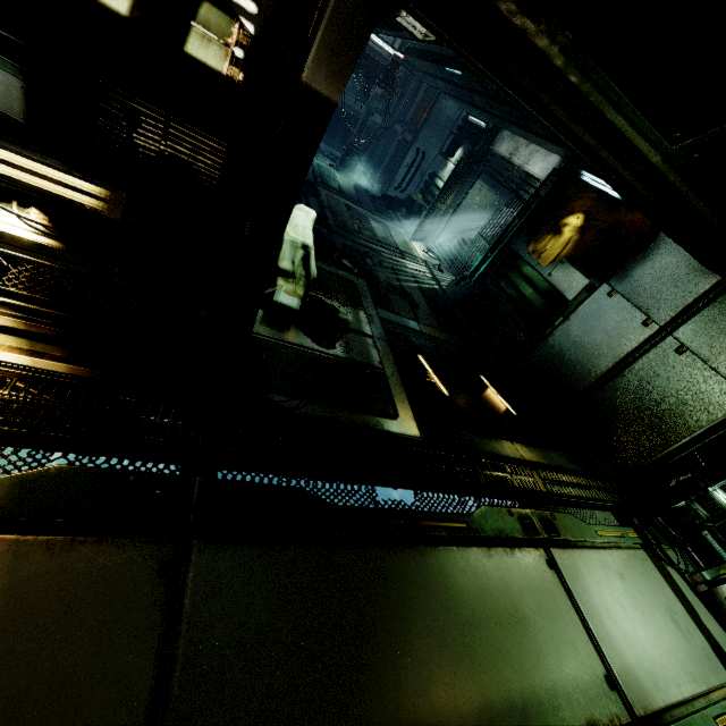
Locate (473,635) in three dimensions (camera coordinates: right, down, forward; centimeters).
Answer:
(85, 209, 278)

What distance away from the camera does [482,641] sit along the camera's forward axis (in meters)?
2.78

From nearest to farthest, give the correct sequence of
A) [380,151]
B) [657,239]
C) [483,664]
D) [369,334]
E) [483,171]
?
[483,664] → [369,334] → [657,239] → [483,171] → [380,151]

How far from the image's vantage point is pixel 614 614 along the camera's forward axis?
371 centimetres

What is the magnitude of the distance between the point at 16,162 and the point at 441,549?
4.83 meters

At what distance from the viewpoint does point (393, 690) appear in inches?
88.7

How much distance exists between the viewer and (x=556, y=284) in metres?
8.80

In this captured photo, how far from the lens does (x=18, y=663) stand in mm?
1609

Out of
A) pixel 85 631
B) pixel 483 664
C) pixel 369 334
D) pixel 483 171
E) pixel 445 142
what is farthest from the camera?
pixel 445 142

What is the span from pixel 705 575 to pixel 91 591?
6.85 metres

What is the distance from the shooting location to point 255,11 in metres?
3.42

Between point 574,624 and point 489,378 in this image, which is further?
point 489,378

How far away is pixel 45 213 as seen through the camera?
3.01 meters

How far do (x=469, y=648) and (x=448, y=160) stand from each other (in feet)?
51.9

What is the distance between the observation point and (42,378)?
250 centimetres

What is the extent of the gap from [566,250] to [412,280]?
377 cm

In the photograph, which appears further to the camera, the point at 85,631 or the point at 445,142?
the point at 445,142

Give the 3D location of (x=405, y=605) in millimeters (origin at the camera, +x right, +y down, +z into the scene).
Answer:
(314, 1788, 2680)

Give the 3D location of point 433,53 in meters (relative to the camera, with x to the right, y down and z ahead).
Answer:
(2.36, -10.29, 12.09)

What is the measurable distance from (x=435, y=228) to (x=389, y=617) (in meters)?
13.7

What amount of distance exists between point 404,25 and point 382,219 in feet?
21.2

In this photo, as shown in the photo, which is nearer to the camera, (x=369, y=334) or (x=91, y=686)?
(x=91, y=686)

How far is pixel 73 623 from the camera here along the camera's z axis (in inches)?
70.0
